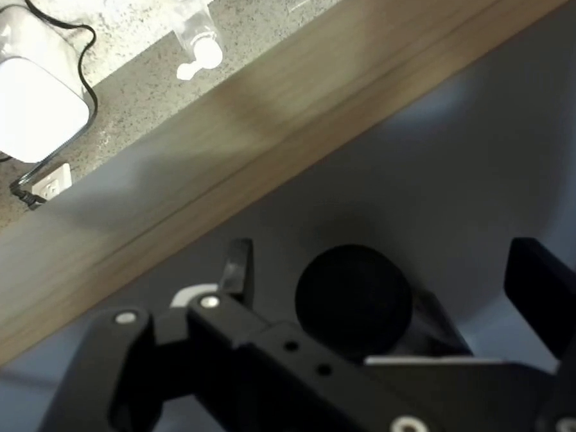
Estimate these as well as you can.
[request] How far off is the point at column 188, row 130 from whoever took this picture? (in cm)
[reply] around 18.9 cm
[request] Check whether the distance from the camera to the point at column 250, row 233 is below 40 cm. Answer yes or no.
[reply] yes
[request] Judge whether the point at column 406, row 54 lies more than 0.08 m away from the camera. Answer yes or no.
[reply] yes
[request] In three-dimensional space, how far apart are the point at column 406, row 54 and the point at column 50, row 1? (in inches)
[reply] around 26.7 in
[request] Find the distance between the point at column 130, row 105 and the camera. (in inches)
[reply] around 28.3 in
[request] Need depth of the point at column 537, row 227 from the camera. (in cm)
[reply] around 25.6 cm
